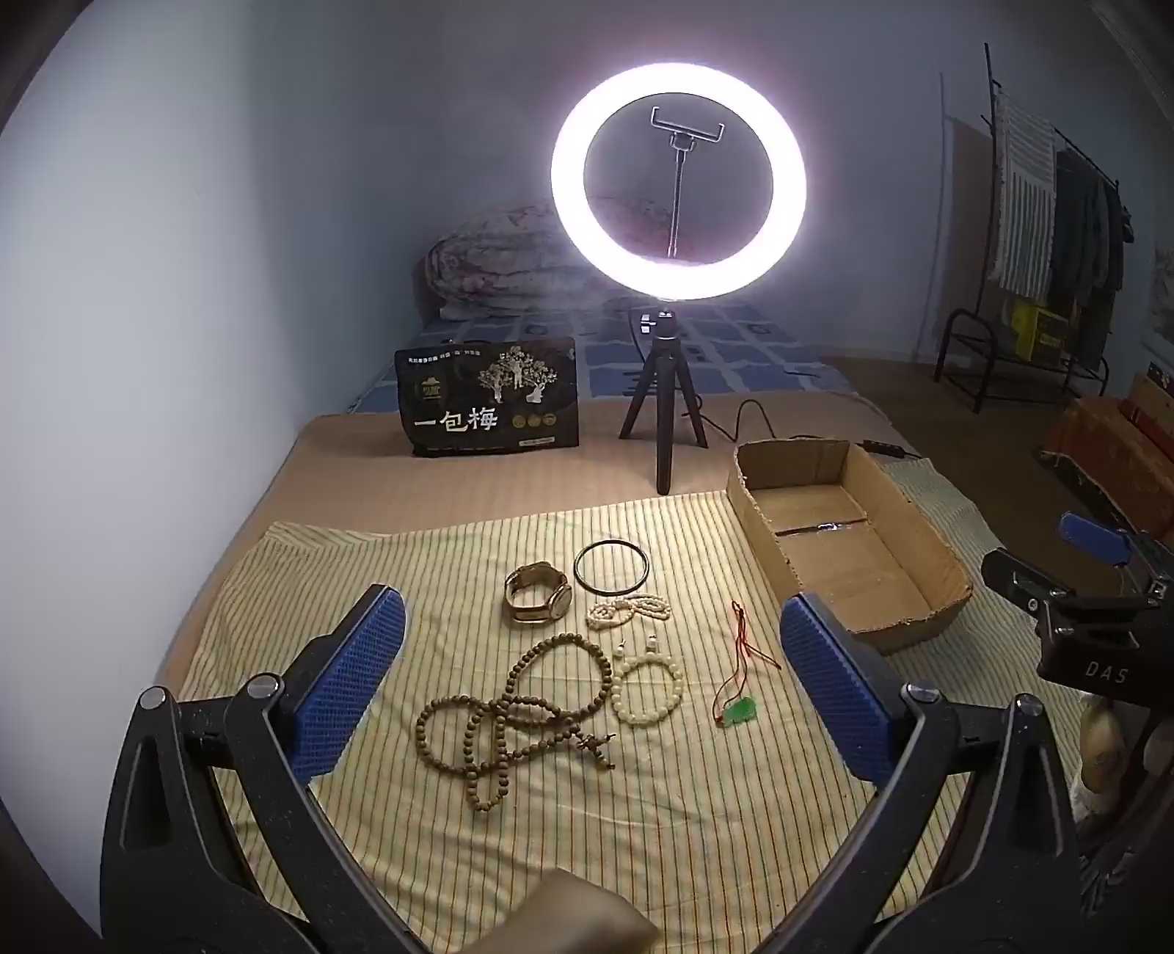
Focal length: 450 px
Operator: To get to the small black tripod at (666, 362), which way along the depth axis does the striped cloth at (711, 826) move, closer to the camera or farther from it?
Robot: farther
Operator: With an aperture of 7 cm, is the gripper too narrow for the black snack bag at (467, 395)?
Robot: yes
Operator: Imagine the robot picked up the black snack bag at (467, 395) and placed it at the striped cloth at (711, 826). Would it have moved the object closer to the camera or farther from the camera?
Robot: closer
Operator: To sit in the horizontal centre of the image, should the cardboard box at (825, 521) move right or left?
Robot: left
Operator: Judging by the photo, is the striped cloth at (711, 826) more to the left or more to the right than the black snack bag at (467, 395)?
Robot: right
